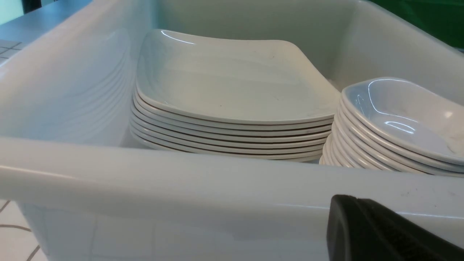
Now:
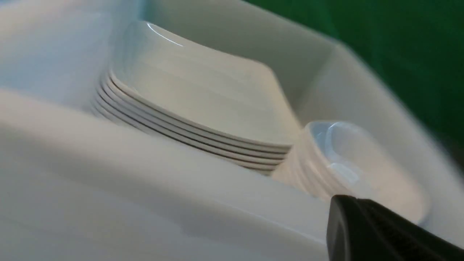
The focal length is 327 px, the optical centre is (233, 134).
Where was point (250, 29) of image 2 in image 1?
[264, 8]
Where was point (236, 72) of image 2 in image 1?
[258, 57]
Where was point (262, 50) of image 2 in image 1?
[281, 27]
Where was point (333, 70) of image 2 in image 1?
[360, 29]
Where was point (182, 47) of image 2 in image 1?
[200, 44]
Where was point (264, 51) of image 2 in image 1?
[283, 27]
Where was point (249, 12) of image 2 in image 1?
out of view
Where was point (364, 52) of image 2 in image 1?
[391, 1]
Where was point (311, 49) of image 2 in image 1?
[332, 13]
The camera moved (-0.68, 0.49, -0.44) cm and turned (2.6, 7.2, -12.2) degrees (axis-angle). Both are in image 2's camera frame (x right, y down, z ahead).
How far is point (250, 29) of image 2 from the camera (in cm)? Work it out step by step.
Same point in image 1: (264, 8)
Lens distortion: small
With the camera's turn undone = (264, 8) rotated by (-2.6, -7.2, 12.2) degrees = (247, 30)
Parallax in x = 247 − 250 = -3 px, too small to triangulate
Estimated depth ≈ 54.3 cm
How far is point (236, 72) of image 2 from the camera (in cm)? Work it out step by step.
Same point in image 1: (258, 57)
Lens distortion: small
With the camera's turn undone = (258, 57) rotated by (-2.6, -7.2, 12.2) degrees = (231, 75)
Parallax in x = 231 − 236 = -5 px, too small to triangulate
Estimated depth ≈ 45.7 cm
